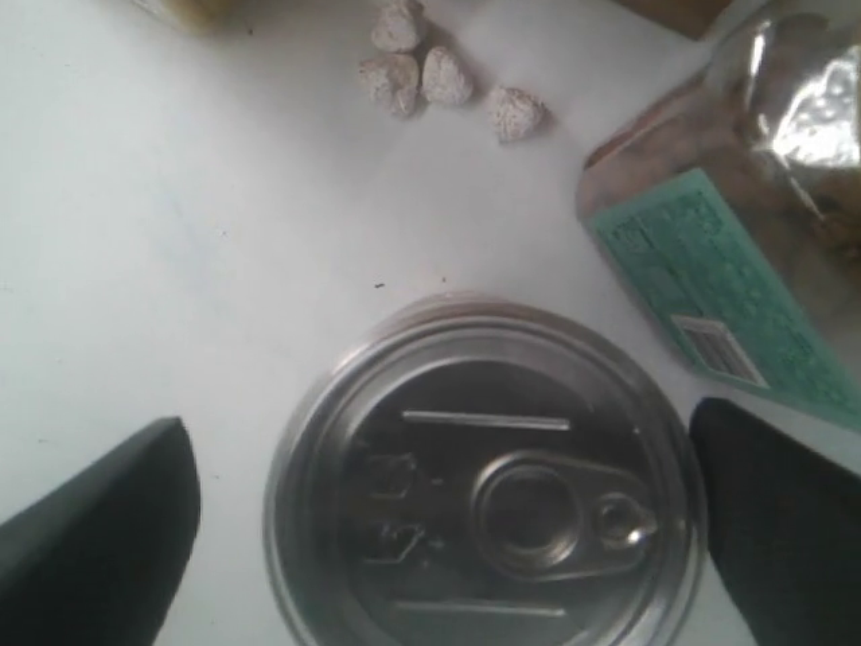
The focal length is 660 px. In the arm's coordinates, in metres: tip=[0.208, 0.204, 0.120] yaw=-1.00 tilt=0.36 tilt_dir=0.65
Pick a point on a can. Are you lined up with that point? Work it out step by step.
Can: at (486, 498)
Spot straight below the gripper: (425, 468)
Offset right in the image ≈ 0.010 m
Offset up in the image ≈ -0.001 m
Image right, in the arm's axes = (cos(yaw), sin(yaw)) = (cos(-1.00), sin(-1.00)) = (0.540, -0.841)
Image up, in the arm's axes = (-sin(yaw), cos(yaw)) = (0.841, 0.540)
Move = offset right × image right + offset up × image up = 0.010 × (0.540, -0.841) + (-0.001) × (0.841, 0.540) = (0.005, -0.009) m
Target = tip + move = (0.208, 0.204) + (0.005, -0.009) = (0.213, 0.195) m
Distance to move = √(0.005² + (-0.009)²) = 0.010 m
Lined up (within 0.02 m)? 0.010 < 0.02, so yes
